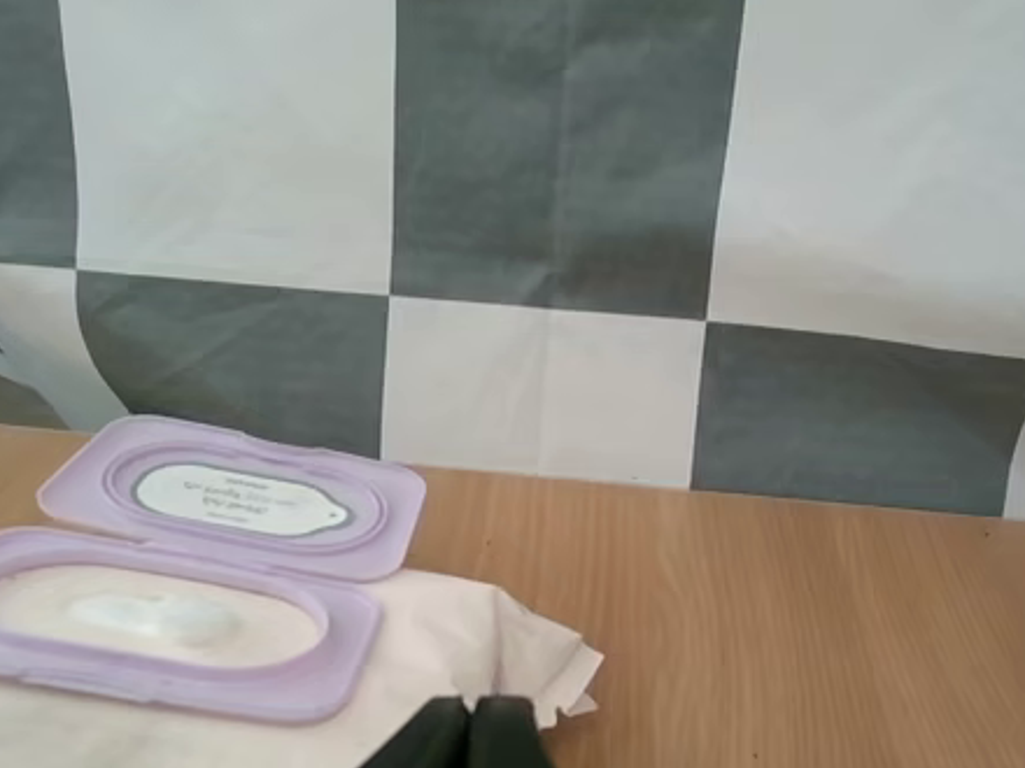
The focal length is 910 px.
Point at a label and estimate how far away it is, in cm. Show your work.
Pixel: (199, 492)
Endpoints: (140, 481), (346, 521)
Apparent size = √((346 - 140)² + (521 - 481)²) = 210 px
Actual size ≈ 6.6 cm
Depth = focal length · actual size / apparent size = 910 · 6.6 / 210 = 28.6 cm
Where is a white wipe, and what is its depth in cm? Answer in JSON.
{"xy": [92, 606], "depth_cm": 22.9}
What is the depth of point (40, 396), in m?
0.473
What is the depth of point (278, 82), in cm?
41.8
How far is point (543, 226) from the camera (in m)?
0.431
